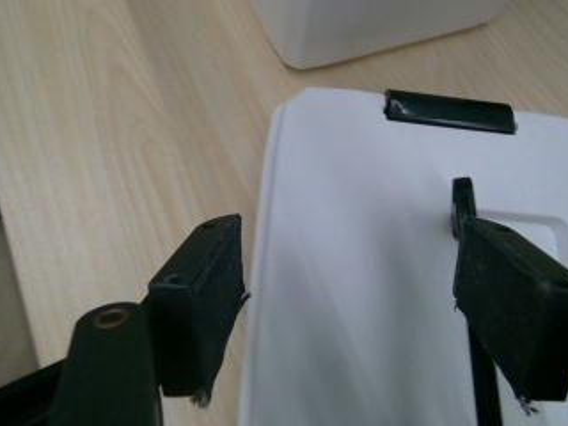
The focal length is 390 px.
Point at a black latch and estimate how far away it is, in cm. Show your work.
Pixel: (449, 110)
Edge pixels: (386, 104), (513, 120)
Apparent span = √((513 − 386)² + (120 − 104)²) = 128 px
Actual span ≈ 6.7 cm
Distance from the camera = focal length × actual span ÷ apparent span = 390 × 6.7 ÷ 128 = 20.4 cm
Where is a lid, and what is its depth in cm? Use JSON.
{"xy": [380, 267], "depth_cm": 16.2}
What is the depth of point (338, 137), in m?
0.181
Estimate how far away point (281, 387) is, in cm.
14.1
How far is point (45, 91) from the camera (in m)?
0.200
